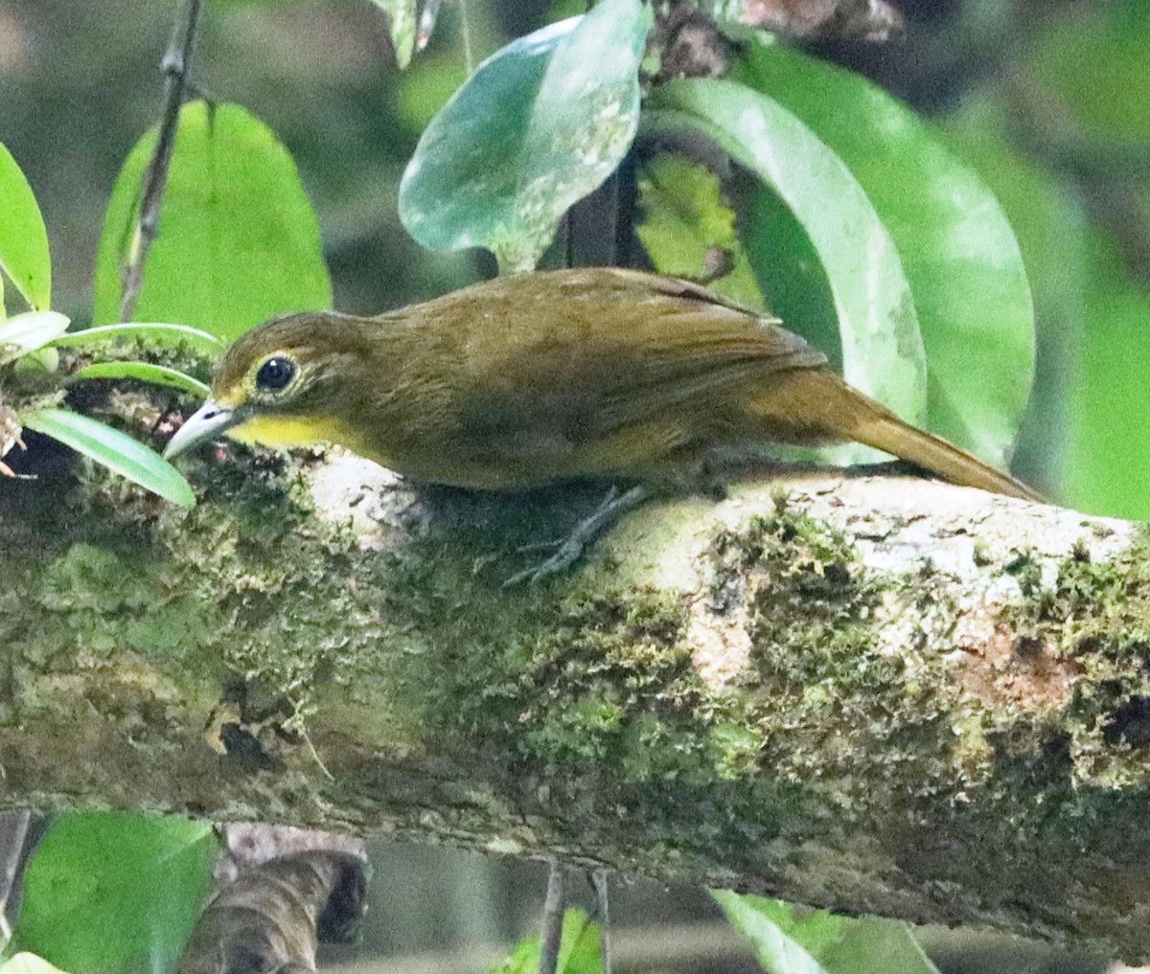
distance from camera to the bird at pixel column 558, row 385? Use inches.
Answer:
16.0
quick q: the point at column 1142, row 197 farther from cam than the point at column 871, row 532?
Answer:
yes
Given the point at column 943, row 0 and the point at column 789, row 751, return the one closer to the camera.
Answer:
point at column 789, row 751
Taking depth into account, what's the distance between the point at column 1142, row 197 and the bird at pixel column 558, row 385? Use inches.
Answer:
10.0
